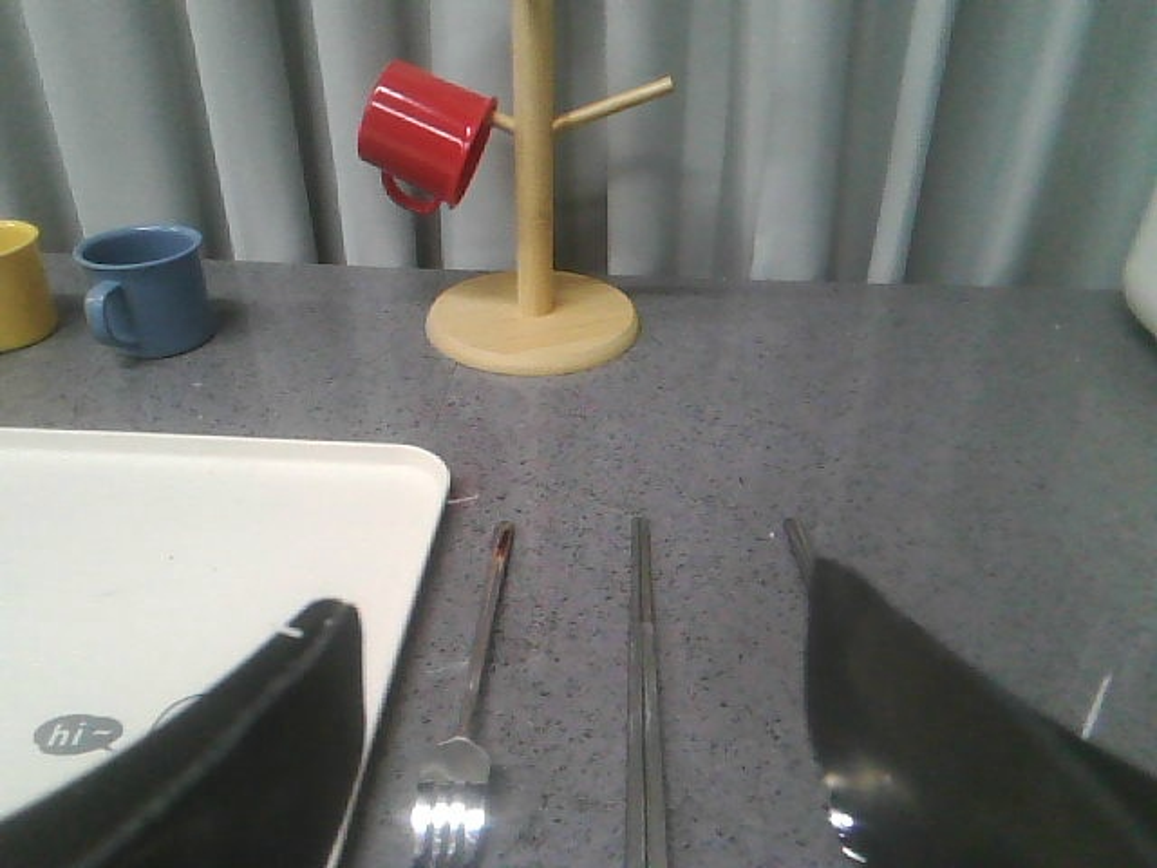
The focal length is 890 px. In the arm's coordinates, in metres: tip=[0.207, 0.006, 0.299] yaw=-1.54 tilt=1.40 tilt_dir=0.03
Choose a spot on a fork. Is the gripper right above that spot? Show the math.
Fork: at (447, 818)
Going straight down, the gripper lands: below the image
Gap right in the image ~ -0.056 m
Gap up in the image ~ 0.111 m
Image right, in the arm's axes = (cos(yaw), sin(yaw)) = (cos(-1.54), sin(-1.54)) = (0.031, -1.000)
Image up, in the arm's axes = (-sin(yaw), cos(yaw)) = (1.000, 0.031)
Move = gap right * image right + gap up * image up = -0.056 * (0.031, -1.000) + 0.111 * (1.000, 0.031) = (0.109, 0.059) m
Goal = tip + move = (0.207, 0.006) + (0.109, 0.059) = (0.316, 0.065) m
Distance to move = sqrt(0.109**2 + 0.059**2) = 0.124 m
Lined up (within 0.02 m)? 0.124 >= 0.02, so no
